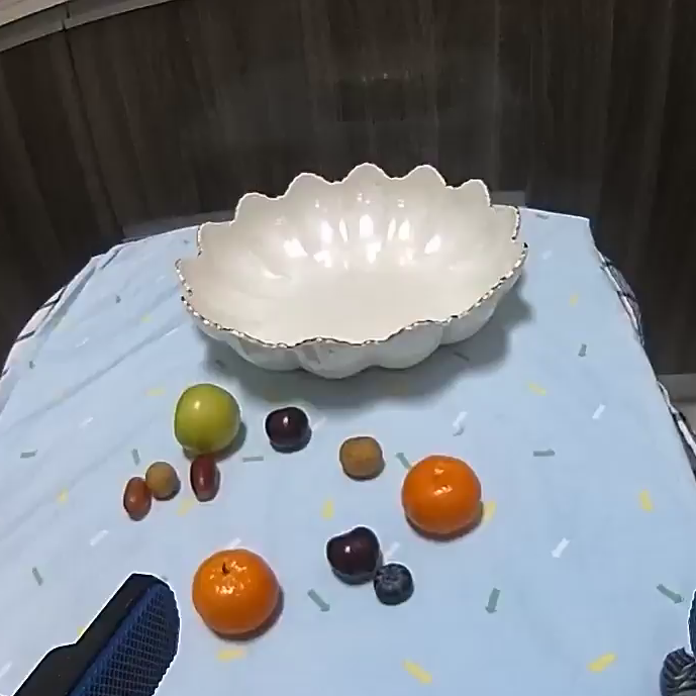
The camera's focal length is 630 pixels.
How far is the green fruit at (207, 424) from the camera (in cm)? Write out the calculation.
Real span: about 4.6 cm
Edge pixels: (207, 384), (207, 453)
Span in the image = 453 - 384 = 69 px
Distance from the camera = focal length * real span / span in the image = 630 * 4.6 / 69 = 42.0 cm
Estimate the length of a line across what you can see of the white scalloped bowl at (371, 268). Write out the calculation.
Real span: about 27.6 cm
Edge pixels: (183, 297), (523, 243)
Span in the image = sqrt((523 - 183)^2 + (297 - 243)^2) = 344 px
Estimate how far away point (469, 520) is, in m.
0.352
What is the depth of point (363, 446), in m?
0.389
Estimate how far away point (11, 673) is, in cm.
28.1
